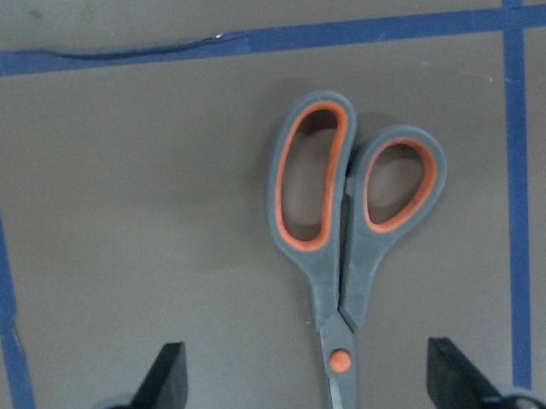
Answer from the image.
[request] What distance is the surface at [431, 158] from the camera at?
[reply] 175 mm
[request] What's the camera's distance to the surface at [281, 214]?
[reply] 180 mm
[request] What is the distance between the surface at [75, 178] and the surface at [481, 305], measured point to point?
[reply] 198 mm
[request] Checking: how far is the surface at [281, 214] from the surface at [431, 158]?
[reply] 71 mm
[request] distance camera the surface at [40, 105]
[reply] 167 mm
[request] Distance of the surface at [295, 256] relative to the surface at [40, 105]?
[reply] 126 mm
